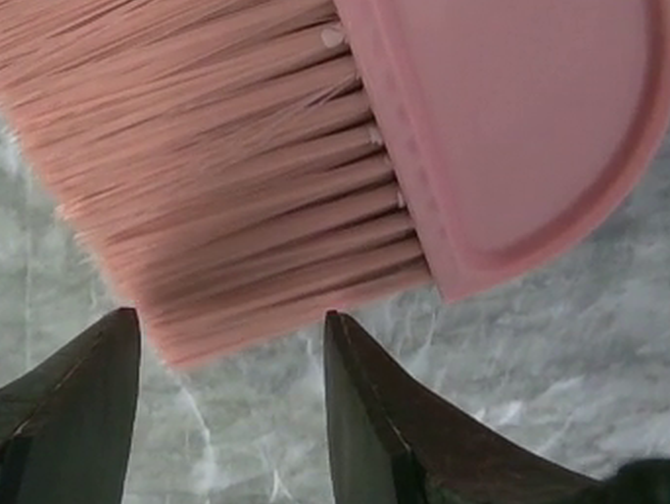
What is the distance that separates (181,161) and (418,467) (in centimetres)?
7.8

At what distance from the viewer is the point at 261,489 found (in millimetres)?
207

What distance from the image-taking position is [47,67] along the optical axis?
12.3cm

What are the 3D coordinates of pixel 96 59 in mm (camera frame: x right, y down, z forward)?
(-39, -32, 123)

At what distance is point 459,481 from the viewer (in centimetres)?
7.4

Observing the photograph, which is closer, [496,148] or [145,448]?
[496,148]

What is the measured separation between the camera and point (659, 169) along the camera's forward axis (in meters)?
0.158

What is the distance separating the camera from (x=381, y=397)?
0.102 metres

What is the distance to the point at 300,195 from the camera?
143 mm

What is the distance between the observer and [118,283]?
0.152m

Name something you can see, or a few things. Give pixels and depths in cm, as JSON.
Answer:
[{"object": "pink brush", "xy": [202, 61], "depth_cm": 12.6}]

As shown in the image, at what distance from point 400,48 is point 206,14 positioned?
32mm

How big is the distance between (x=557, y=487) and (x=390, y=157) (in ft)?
0.258

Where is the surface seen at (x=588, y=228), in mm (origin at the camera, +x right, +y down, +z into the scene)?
(48, -5, 152)

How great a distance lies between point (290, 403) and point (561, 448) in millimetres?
73

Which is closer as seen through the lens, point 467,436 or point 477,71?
point 467,436

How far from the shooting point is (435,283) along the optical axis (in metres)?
0.158
